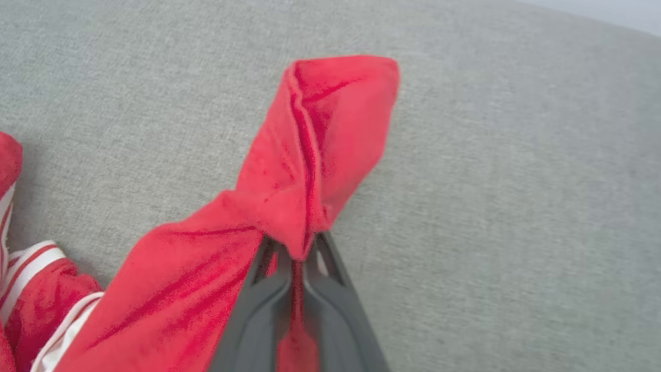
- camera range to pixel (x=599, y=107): 272 mm
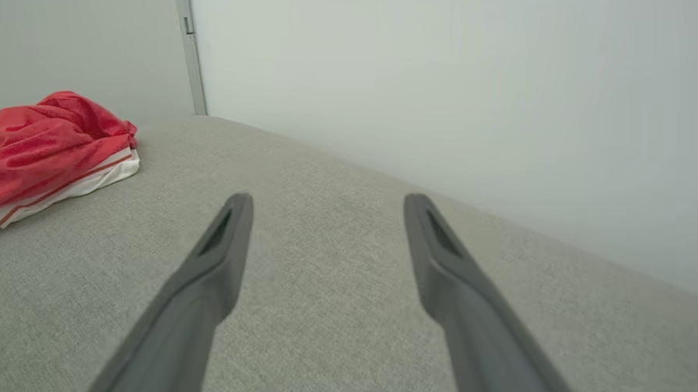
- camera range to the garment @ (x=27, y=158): 328 mm
